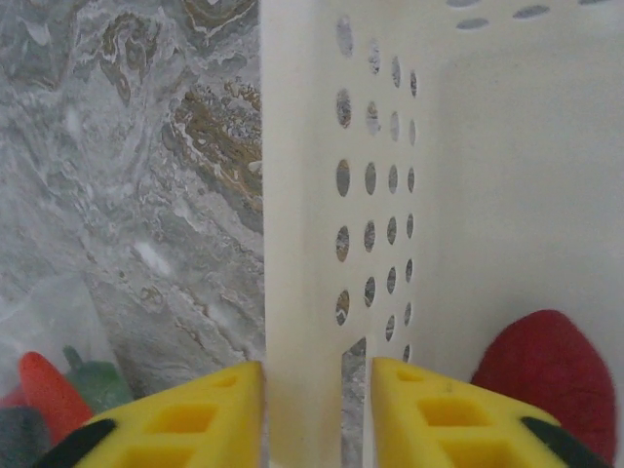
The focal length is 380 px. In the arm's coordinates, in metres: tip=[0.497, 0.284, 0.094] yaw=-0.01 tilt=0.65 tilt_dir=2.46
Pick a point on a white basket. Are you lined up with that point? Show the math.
White basket: at (514, 150)
Spot straight below the gripper: (317, 378)
Offset right in the image ≈ 0.039 m
Offset up in the image ≈ 0.059 m
Image right, in the arm's axes = (cos(yaw), sin(yaw)) = (cos(-0.01), sin(-0.01)) = (1.000, -0.010)
Image up, in the arm's axes = (-sin(yaw), cos(yaw)) = (0.010, 1.000)
Move = offset right · image right + offset up · image up = 0.039 · (1.000, -0.010) + 0.059 · (0.010, 1.000) = (0.040, 0.059) m
Goal = tip + move = (0.497, 0.284) + (0.040, 0.059) = (0.537, 0.343) m
Distance to move = √(0.040² + 0.059²) = 0.071 m
Lined up (within 0.02 m)? 0.071 ≥ 0.02, so no
